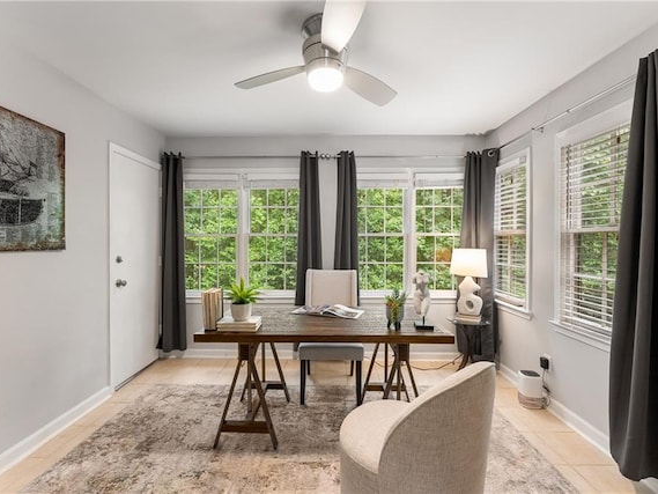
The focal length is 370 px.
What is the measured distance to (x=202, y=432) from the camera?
8.42 ft

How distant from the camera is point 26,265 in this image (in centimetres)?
230

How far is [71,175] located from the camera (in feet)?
8.94

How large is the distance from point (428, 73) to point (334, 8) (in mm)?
1339

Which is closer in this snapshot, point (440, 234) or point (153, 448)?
point (153, 448)

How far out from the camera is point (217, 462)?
7.29 feet

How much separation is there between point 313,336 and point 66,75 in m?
2.60

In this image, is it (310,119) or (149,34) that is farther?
(310,119)

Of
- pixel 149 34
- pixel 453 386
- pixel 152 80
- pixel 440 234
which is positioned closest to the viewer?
pixel 453 386

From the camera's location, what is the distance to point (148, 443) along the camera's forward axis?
2.41 metres

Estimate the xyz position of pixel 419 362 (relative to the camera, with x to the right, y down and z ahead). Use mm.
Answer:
(1013, 1300, 4121)

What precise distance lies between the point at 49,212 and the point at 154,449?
1.74m

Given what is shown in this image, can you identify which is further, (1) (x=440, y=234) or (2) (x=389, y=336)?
(1) (x=440, y=234)

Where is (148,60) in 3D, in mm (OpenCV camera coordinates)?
(-1209, -1248, 2434)

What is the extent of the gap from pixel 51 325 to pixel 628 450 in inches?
140

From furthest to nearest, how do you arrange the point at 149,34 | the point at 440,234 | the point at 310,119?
the point at 440,234 > the point at 310,119 > the point at 149,34

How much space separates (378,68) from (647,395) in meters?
2.47

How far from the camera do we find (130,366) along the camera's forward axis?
3531 mm

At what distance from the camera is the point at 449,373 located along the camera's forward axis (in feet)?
12.4

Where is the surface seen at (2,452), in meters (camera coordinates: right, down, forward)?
(-1.91, 1.21, 2.12)

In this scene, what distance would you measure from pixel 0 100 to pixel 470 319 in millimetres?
4005

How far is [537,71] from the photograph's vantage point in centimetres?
259

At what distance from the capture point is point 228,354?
4.24 m
